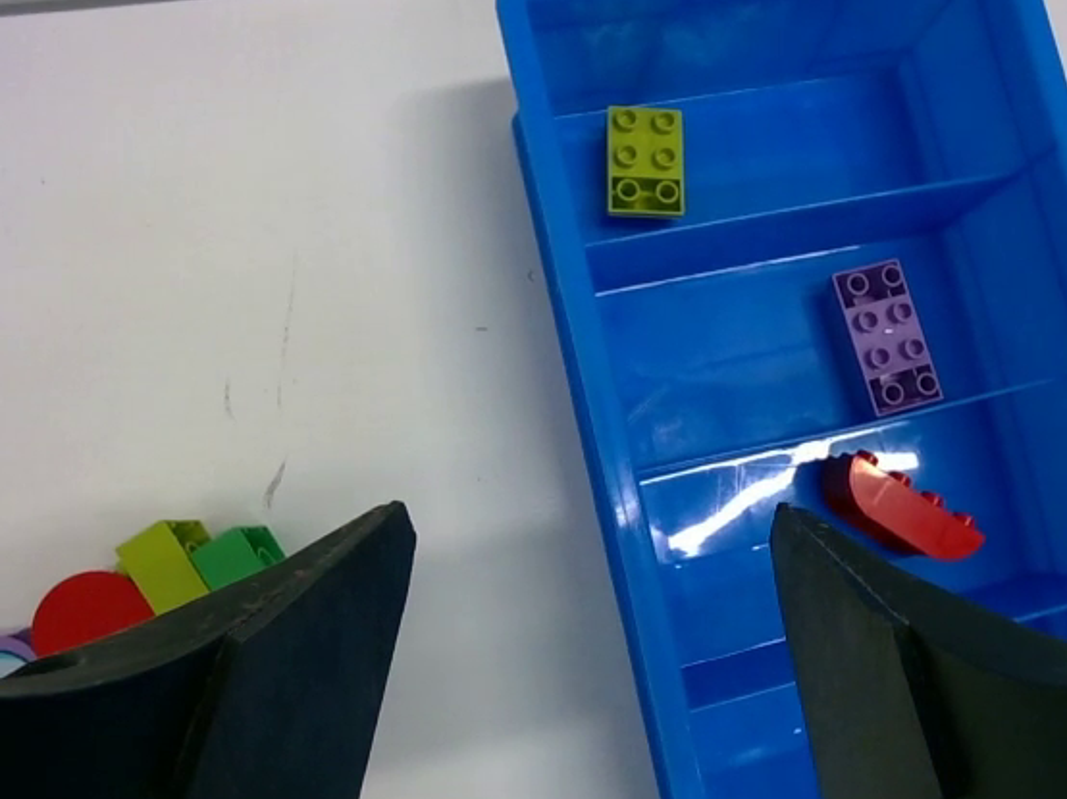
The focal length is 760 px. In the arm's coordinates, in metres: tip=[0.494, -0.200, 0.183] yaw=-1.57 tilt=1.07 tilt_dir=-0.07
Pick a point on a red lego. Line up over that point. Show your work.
Red lego: pixel (879, 503)
Spot straight below the gripper: (553, 550)
Offset right in the image ≈ 0.125 m
Offset up in the image ≈ 0.016 m
Image right, in the arm's axes = (cos(yaw), sin(yaw)) = (cos(-1.57), sin(-1.57)) = (0.001, -1.000)
Image up, in the arm's axes = (-sin(yaw), cos(yaw)) = (1.000, 0.001)
Move = offset right × image right + offset up × image up = 0.125 × (0.001, -1.000) + 0.016 × (1.000, 0.001) = (0.016, -0.125) m
Goal = tip + move = (0.494, -0.200) + (0.016, -0.125) = (0.510, -0.325) m
Distance to move = √(0.016² + (-0.125)²) = 0.126 m
Lined up before the move (within 0.02 m)? 0.126 ≥ 0.02, so no
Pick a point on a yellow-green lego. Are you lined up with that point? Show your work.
Yellow-green lego: pixel (644, 133)
Spot straight below the gripper: (553, 550)
Offset right in the image ≈ 0.034 m
Offset up in the image ≈ 0.169 m
Image right, in the arm's axes = (cos(yaw), sin(yaw)) = (cos(-1.57), sin(-1.57)) = (0.001, -1.000)
Image up, in the arm's axes = (-sin(yaw), cos(yaw)) = (1.000, 0.001)
Move = offset right × image right + offset up × image up = 0.034 × (0.001, -1.000) + 0.169 × (1.000, 0.001) = (0.169, -0.034) m
Goal = tip + move = (0.494, -0.200) + (0.169, -0.034) = (0.663, -0.234) m
Distance to move = √(0.169² + (-0.034)²) = 0.172 m
Lined up (within 0.02 m)? 0.172 ≥ 0.02, so no
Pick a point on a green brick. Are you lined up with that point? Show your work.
Green brick: pixel (245, 551)
Spot straight below the gripper: (553, 550)
Offset right in the image ≈ -0.112 m
Offset up in the image ≈ -0.001 m
Image right, in the arm's axes = (cos(yaw), sin(yaw)) = (cos(-1.57), sin(-1.57)) = (0.001, -1.000)
Image up, in the arm's axes = (-sin(yaw), cos(yaw)) = (1.000, 0.001)
Move = offset right × image right + offset up × image up = -0.112 × (0.001, -1.000) + (-0.001) × (1.000, 0.001) = (-0.001, 0.112) m
Goal = tip + move = (0.494, -0.200) + (-0.001, 0.112) = (0.493, -0.088) m
Distance to move = √((-0.001)² + 0.112²) = 0.112 m
Lined up (within 0.02 m)? 0.112 ≥ 0.02, so no
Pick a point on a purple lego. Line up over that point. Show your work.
Purple lego: pixel (879, 310)
Spot straight below the gripper: (553, 550)
Offset right in the image ≈ 0.134 m
Offset up in the image ≈ 0.098 m
Image right, in the arm's axes = (cos(yaw), sin(yaw)) = (cos(-1.57), sin(-1.57)) = (0.001, -1.000)
Image up, in the arm's axes = (-sin(yaw), cos(yaw)) = (1.000, 0.001)
Move = offset right × image right + offset up × image up = 0.134 × (0.001, -1.000) + 0.098 × (1.000, 0.001) = (0.098, -0.134) m
Goal = tip + move = (0.494, -0.200) + (0.098, -0.134) = (0.592, -0.334) m
Distance to move = √(0.098² + (-0.134)²) = 0.166 m
Lined up before the move (within 0.02 m)? 0.166 ≥ 0.02, so no
